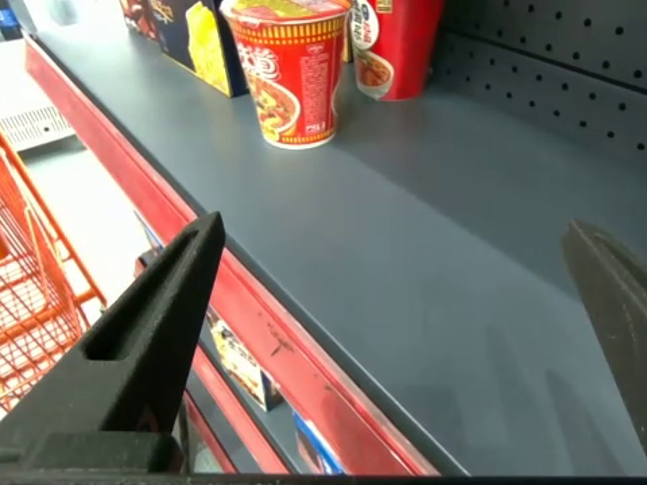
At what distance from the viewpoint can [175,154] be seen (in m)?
0.399

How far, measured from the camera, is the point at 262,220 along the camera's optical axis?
32.9cm

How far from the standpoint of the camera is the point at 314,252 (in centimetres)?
30.4

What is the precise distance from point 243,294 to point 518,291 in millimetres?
183

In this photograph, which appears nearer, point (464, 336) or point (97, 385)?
point (97, 385)

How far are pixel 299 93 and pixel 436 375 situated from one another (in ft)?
0.850

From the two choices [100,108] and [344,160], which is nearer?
[344,160]

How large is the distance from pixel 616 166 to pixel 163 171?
0.392 m

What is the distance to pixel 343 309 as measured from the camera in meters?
0.268

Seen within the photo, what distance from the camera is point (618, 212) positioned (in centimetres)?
31.9

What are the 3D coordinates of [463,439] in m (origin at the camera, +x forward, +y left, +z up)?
(0.209, -0.069, -0.097)

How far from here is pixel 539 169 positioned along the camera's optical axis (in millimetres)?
364

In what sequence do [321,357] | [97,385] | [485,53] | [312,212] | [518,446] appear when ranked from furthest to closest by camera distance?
[485,53] > [312,212] > [321,357] > [518,446] > [97,385]

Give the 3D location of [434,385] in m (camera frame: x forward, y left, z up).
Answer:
(0.230, -0.060, -0.077)

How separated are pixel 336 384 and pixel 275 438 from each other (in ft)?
1.425

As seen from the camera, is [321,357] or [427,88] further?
[427,88]

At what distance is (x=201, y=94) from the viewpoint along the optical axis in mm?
488

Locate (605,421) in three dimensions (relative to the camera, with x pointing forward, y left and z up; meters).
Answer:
(0.210, -0.144, -0.091)

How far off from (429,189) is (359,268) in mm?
105

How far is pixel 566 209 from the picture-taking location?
1.061ft

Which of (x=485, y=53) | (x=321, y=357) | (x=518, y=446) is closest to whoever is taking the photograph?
(x=518, y=446)

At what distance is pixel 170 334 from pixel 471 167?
1.087 feet

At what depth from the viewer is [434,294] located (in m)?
0.272
